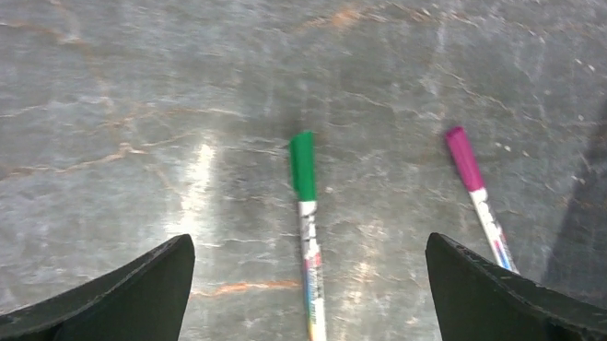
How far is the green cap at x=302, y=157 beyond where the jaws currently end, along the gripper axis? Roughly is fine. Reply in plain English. The green cap at x=302, y=157 lies ahead of the gripper tips, along the gripper axis, by 9 cm.
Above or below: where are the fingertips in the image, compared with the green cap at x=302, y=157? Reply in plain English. The fingertips appear below the green cap at x=302, y=157 in the image.
